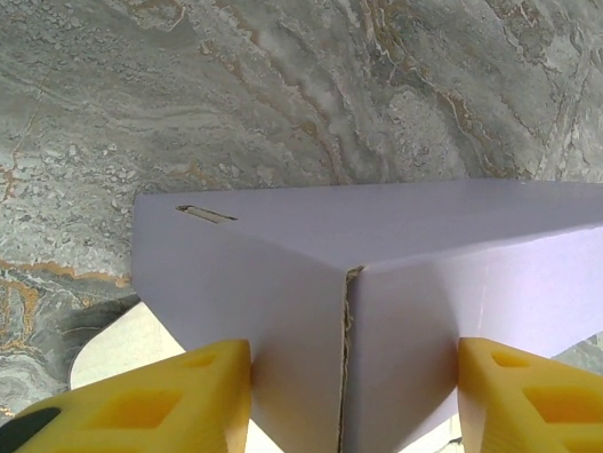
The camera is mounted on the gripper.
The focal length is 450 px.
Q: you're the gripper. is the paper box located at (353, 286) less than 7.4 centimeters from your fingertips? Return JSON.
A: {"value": true}
